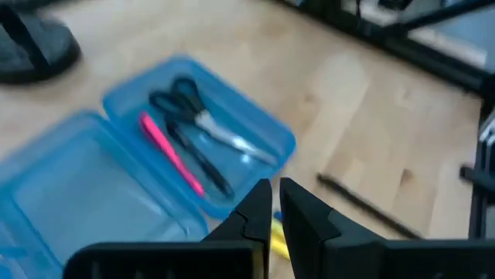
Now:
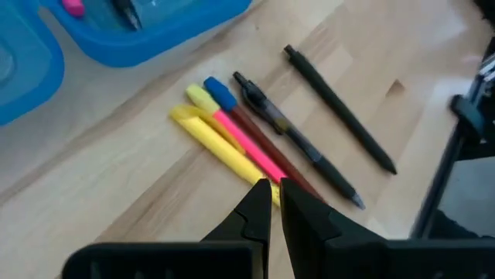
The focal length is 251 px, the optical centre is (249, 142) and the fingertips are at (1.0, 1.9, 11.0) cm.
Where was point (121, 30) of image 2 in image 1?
[223, 198]
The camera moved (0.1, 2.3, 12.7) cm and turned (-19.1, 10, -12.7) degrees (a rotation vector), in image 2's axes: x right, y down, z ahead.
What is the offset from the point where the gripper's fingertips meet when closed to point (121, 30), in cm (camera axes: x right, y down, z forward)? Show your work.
Match in image 1: (223, 198)
Lens distortion: small
Corrected for the turn = (223, 198) rotated by (19.1, -10, 12.7) degrees = (175, 102)
Shift in y = 102 - 30 = 72 px
Pixels from centre = 102 - 142 = -40 px
Depth = (focal length × move down - pixels from centre × move ahead) / shift = (251 × 2.3 - (-40) × 12.7) / 72 = (577.3 - (-508)) / 72 = 1085.3 / 72 = 15.1 cm
Right of the camera ≈ -7.9 cm
Down from the camera ≈ -6.8 cm
From the fingertips = (right, down, depth) - fingertips = (-7.9, -6.8, 15.1) - (1.0, 1.9, 11.0) = (-8.9, -8.7, 4.1) cm
Would the fingertips close on that exact spot? no
